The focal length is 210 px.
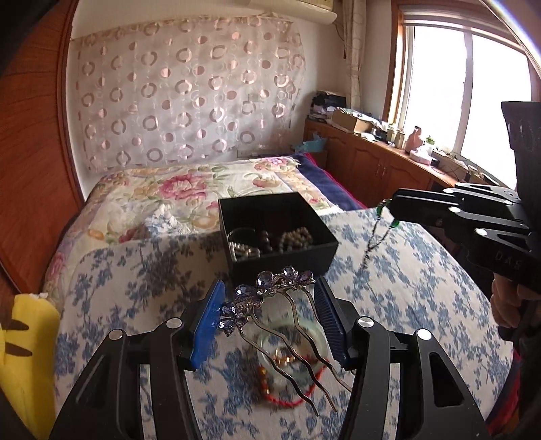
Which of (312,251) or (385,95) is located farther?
(385,95)

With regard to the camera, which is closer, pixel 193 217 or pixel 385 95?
pixel 193 217

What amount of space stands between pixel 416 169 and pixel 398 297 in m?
1.242

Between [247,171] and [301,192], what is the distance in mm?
381

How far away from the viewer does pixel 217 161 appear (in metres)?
2.012

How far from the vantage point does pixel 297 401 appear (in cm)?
14.3

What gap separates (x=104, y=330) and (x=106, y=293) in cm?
5.7

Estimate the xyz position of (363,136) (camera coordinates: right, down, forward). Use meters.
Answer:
(0.777, -0.776, 1.475)

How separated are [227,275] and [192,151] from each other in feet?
6.305

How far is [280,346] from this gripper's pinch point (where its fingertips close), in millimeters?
103

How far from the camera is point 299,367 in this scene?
0.171m

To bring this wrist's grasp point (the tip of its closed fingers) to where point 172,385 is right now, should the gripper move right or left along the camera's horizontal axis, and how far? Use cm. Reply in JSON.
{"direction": "left", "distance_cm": 2.8}

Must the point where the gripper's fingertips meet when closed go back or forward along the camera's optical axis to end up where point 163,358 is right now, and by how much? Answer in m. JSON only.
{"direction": "back", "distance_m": 0.079}

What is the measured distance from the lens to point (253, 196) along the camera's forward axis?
30.9 cm

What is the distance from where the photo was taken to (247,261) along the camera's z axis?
8.20 inches

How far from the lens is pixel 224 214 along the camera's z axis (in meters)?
0.302

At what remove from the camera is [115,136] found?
4.605 ft

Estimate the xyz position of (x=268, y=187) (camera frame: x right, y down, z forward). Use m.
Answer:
(-0.010, -0.229, 1.097)

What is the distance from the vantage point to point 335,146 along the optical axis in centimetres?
177.1

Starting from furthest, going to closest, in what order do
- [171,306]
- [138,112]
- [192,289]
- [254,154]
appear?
1. [254,154]
2. [138,112]
3. [192,289]
4. [171,306]

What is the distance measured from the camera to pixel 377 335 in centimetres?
6.4

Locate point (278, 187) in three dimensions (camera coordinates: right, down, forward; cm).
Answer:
(4.4, -23.1, 110.4)

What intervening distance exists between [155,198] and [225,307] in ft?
3.347

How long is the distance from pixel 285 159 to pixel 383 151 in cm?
74.5

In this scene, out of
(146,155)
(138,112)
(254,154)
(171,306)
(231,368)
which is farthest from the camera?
(254,154)

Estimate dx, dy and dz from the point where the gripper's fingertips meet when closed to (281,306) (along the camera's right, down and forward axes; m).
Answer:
(0.013, 0.053, 0.098)

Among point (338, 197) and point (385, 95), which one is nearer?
point (338, 197)
